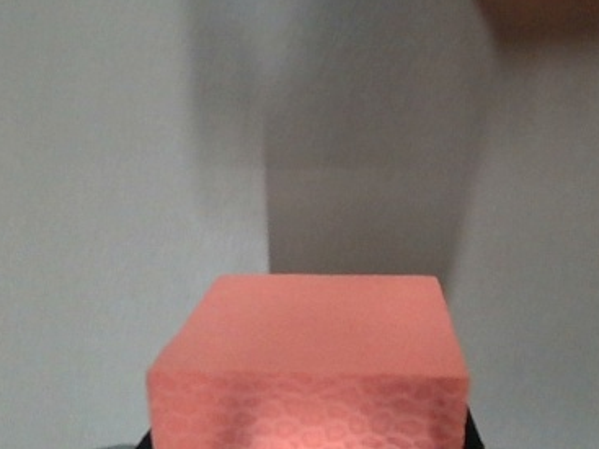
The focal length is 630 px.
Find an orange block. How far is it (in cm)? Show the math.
Position in the image: (310, 394)
Opposite edges: (152, 427), (462, 427)
Span in the image = 462 − 152 = 310 px
Actual span ≈ 5.6 cm
Depth = focal length × actual span / span in the image = 630 × 5.6 / 310 = 11.4 cm
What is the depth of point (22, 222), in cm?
21.5
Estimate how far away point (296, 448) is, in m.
0.112
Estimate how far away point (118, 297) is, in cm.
22.1
